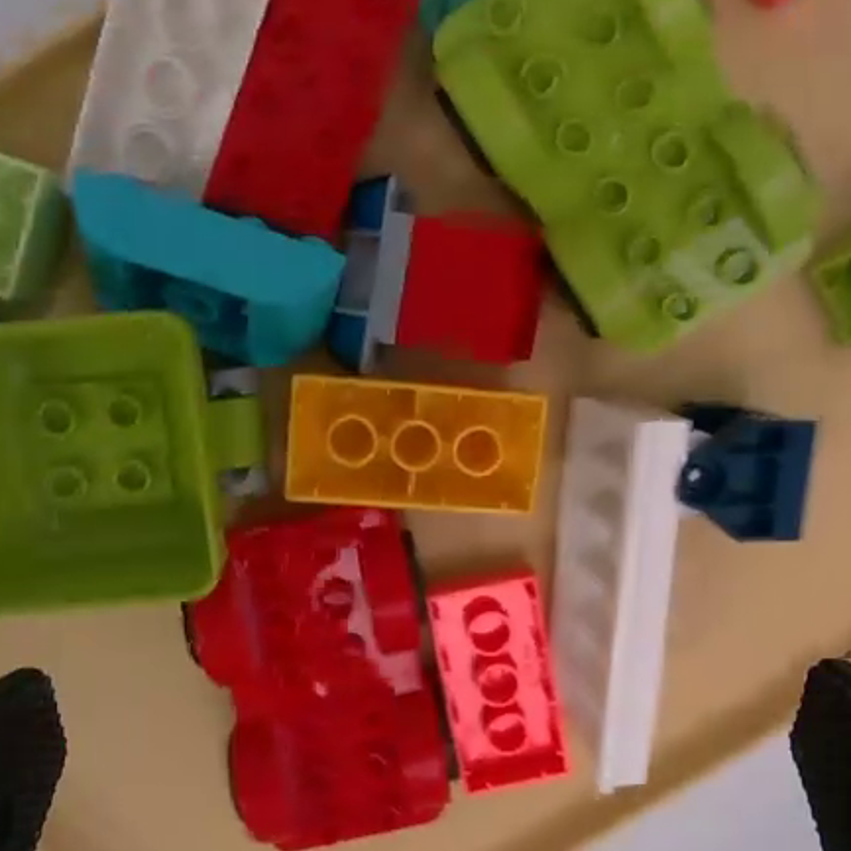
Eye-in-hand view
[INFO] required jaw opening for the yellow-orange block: 32 mm
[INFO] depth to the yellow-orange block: 193 mm
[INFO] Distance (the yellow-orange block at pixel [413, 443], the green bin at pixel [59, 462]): 84 mm
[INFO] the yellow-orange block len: 64 mm
